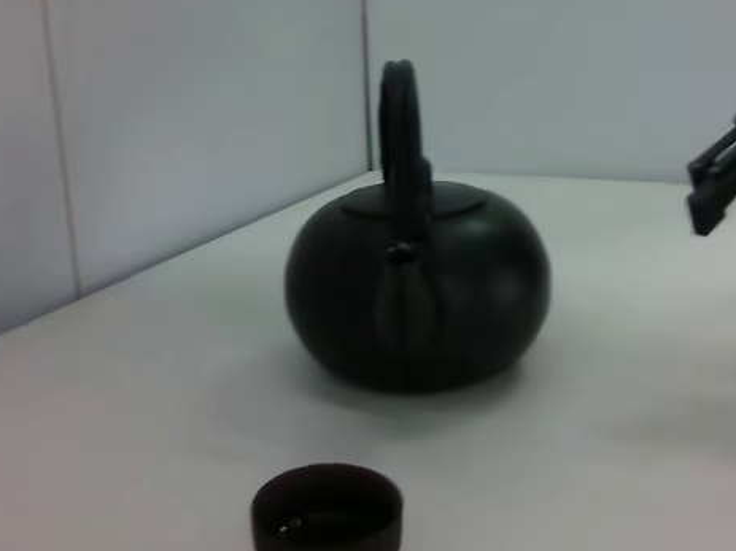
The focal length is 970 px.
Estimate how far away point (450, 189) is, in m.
0.479
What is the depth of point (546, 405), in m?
0.443
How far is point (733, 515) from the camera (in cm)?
35.0
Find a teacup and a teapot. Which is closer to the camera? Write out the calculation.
Teacup: pixel (326, 521), depth ≈ 33.0 cm
Teapot: pixel (417, 292), depth ≈ 39.5 cm
Compare the depths: 33.0 < 39.5
Answer: teacup
